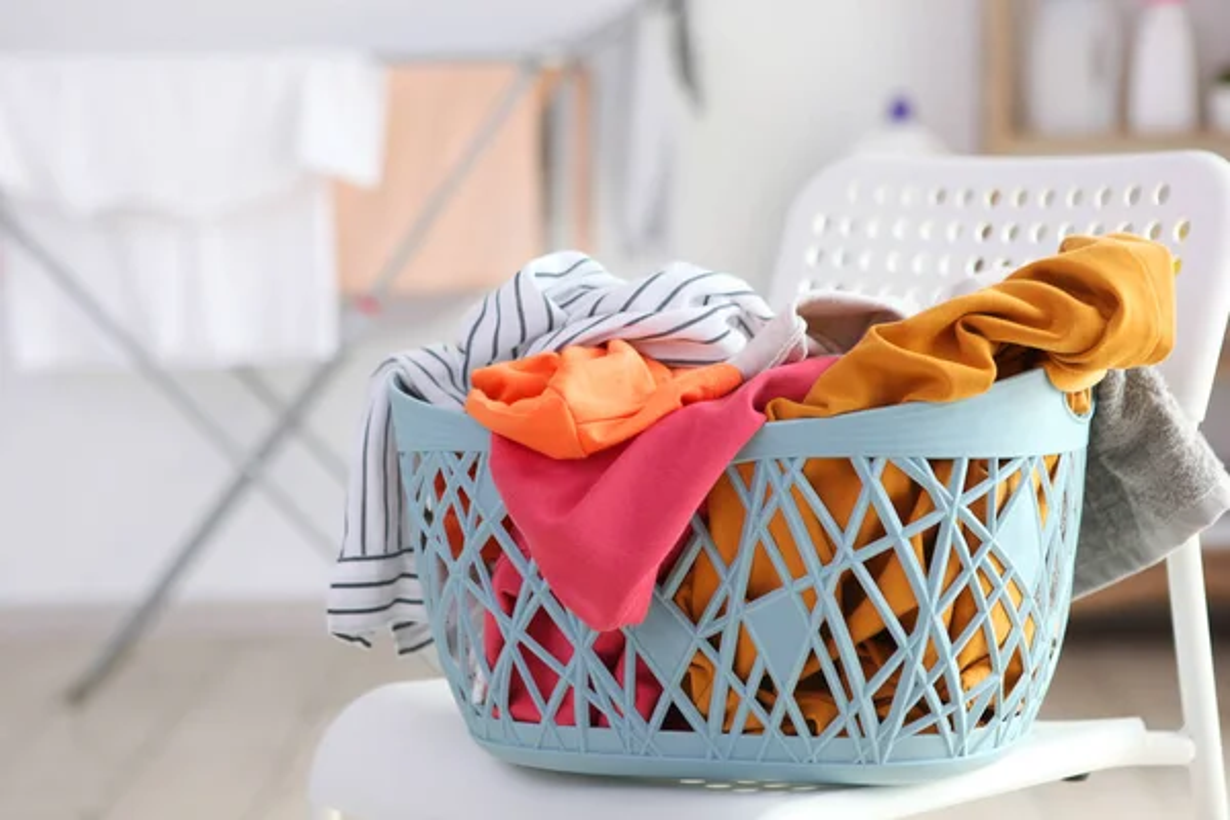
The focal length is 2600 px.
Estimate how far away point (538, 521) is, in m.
1.614
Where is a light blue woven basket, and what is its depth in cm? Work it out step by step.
Pixel: (782, 618)
Endpoints: (437, 642), (1071, 568)
Span in the image = √((1071 - 437)² + (642 - 568)²) = 638 px
Real span ≈ 41.0 cm
Distance from the camera = focal length × real span / span in the image = 2600 × 41.0 / 638 = 167.1 cm
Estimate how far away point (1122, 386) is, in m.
1.762
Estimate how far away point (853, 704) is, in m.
1.644
